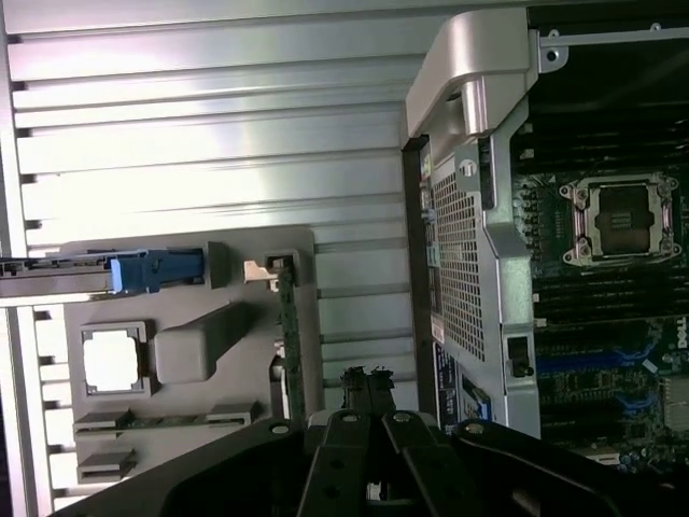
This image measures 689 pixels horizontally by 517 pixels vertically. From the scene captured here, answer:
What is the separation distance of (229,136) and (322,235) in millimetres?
118

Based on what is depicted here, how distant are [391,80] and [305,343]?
23.9 centimetres

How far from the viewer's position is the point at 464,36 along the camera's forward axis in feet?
0.667

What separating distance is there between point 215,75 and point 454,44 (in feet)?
0.771

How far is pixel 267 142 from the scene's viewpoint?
36.7 cm

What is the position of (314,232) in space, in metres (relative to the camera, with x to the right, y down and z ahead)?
(-0.025, -0.028, 0.370)

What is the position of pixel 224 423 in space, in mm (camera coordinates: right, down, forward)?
(-97, 130, 343)

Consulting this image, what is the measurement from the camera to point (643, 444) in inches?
14.27

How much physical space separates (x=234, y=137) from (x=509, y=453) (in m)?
0.340

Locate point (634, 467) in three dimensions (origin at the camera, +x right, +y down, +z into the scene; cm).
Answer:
(24.9, 17.5, 35.8)

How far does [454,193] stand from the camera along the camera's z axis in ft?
0.867

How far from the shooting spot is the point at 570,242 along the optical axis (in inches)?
13.92

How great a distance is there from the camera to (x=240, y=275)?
0.366 m

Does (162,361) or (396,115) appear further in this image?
(396,115)

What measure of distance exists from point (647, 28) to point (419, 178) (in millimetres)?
176

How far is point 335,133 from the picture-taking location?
1.201 ft

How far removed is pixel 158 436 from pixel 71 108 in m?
0.296

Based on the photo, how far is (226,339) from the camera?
0.285 metres

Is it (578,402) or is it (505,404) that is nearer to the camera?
(505,404)

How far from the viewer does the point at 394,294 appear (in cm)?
37.2

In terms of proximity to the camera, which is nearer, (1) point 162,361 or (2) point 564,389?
(1) point 162,361
